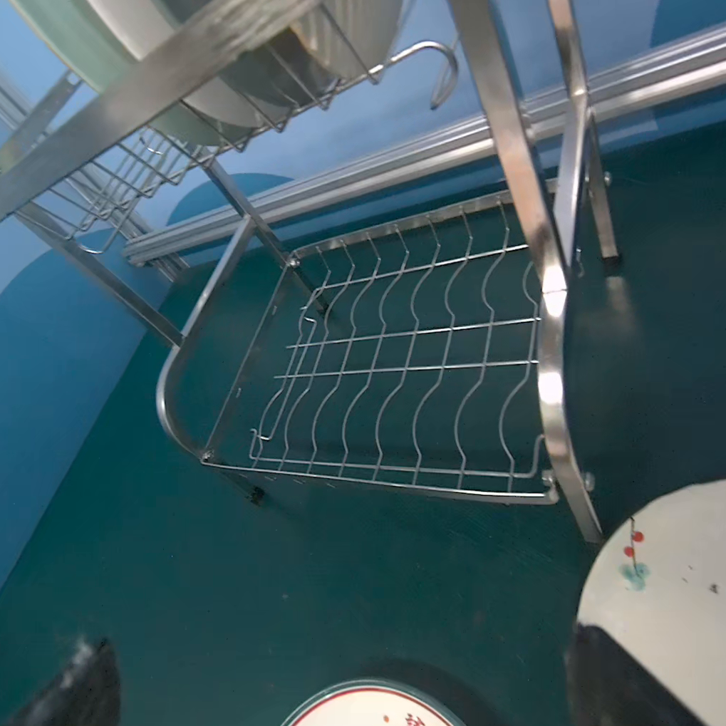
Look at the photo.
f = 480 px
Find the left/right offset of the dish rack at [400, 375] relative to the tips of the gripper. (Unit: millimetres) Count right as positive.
68
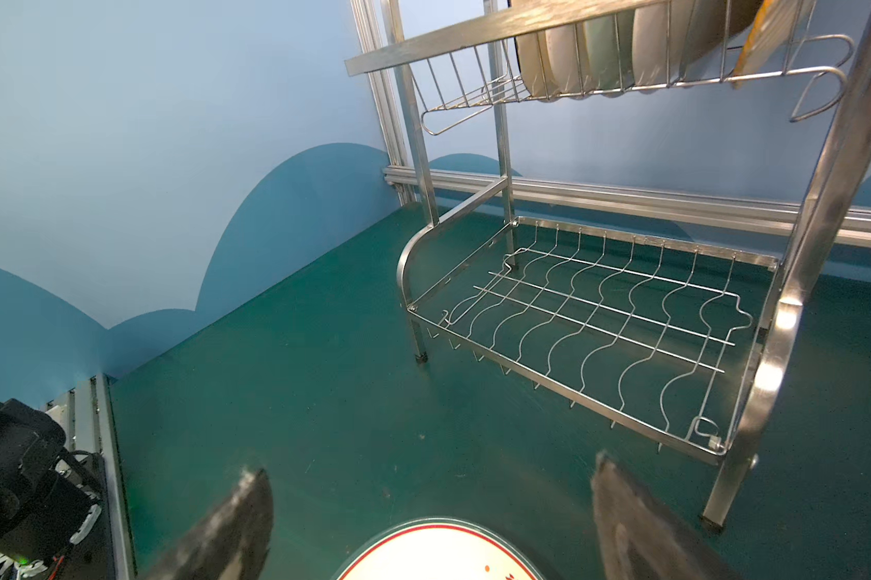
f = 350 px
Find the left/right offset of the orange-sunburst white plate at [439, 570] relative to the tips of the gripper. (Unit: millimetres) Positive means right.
13
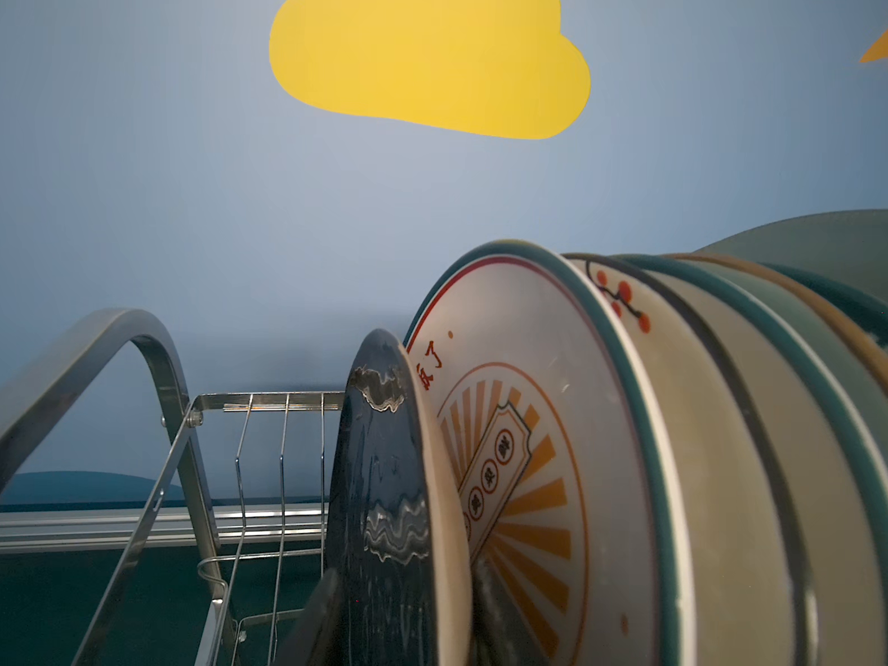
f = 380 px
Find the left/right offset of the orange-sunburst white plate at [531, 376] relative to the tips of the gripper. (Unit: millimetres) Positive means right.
39
